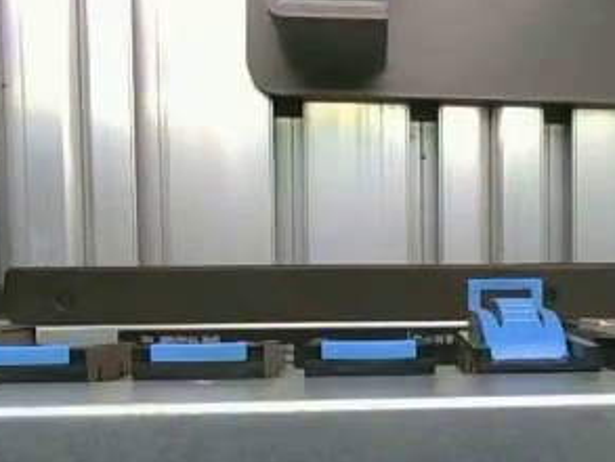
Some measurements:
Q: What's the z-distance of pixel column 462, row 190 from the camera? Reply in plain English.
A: About 24.7 cm from the camera.
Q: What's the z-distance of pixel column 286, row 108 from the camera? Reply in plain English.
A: About 25.6 cm from the camera.
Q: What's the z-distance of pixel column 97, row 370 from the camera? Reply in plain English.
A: About 9.9 cm from the camera.
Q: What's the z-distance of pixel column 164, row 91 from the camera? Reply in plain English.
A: About 25.7 cm from the camera.
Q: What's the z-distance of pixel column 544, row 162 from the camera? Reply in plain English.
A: About 24.6 cm from the camera.
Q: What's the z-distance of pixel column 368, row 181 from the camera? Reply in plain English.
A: About 25.0 cm from the camera.
